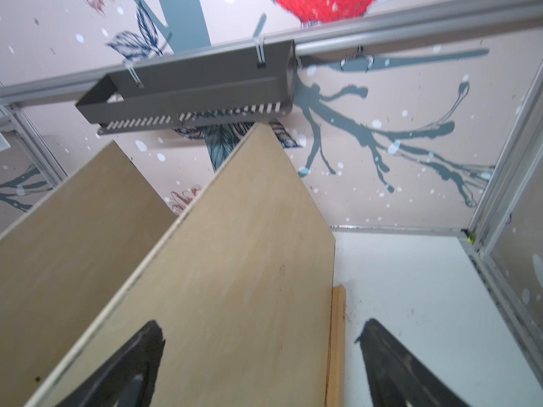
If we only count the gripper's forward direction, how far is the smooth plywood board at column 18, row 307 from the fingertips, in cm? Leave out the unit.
7.8
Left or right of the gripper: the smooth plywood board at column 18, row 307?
left
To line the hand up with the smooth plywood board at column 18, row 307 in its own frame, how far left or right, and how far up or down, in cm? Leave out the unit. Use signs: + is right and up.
[-21.8, -8.2]
